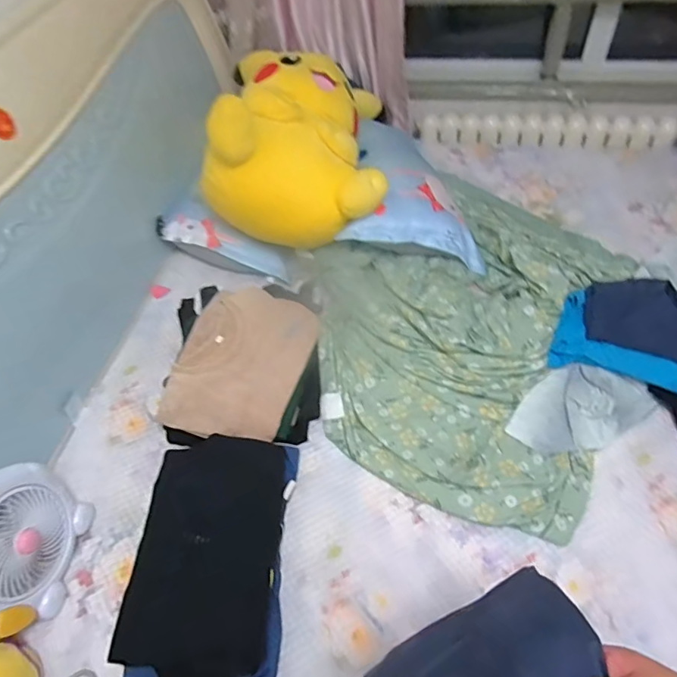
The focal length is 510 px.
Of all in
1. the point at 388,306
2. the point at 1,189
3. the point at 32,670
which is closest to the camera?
the point at 32,670

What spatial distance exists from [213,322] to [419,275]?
541 millimetres

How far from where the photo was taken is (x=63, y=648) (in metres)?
0.929

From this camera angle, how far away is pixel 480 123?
6.404 feet

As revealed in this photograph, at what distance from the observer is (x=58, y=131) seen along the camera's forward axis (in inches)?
44.99

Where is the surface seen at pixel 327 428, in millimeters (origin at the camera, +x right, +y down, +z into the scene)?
(-25, 205, 1145)

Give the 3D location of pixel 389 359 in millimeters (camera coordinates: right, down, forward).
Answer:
(124, 51, 1232)

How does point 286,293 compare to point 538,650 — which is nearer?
point 538,650

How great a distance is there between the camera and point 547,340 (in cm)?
122.0

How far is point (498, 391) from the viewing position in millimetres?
1139

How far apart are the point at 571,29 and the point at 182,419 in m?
1.884

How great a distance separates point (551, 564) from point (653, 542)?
0.201 m

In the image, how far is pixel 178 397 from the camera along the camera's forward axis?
3.502 ft

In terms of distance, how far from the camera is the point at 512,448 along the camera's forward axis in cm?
107.5

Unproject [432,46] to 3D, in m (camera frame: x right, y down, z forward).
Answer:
(0.428, -1.334, 2.317)

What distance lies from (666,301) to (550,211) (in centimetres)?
55.0

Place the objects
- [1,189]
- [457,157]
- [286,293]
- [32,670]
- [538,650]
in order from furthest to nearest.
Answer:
[457,157] > [286,293] > [1,189] > [32,670] > [538,650]

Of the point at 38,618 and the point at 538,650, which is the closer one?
the point at 538,650

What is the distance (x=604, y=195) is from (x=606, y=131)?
1.644ft

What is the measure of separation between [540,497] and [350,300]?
0.639 metres

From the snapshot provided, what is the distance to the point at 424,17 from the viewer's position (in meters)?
2.241

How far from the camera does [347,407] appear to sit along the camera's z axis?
45.73 inches

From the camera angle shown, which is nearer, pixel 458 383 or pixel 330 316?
pixel 458 383
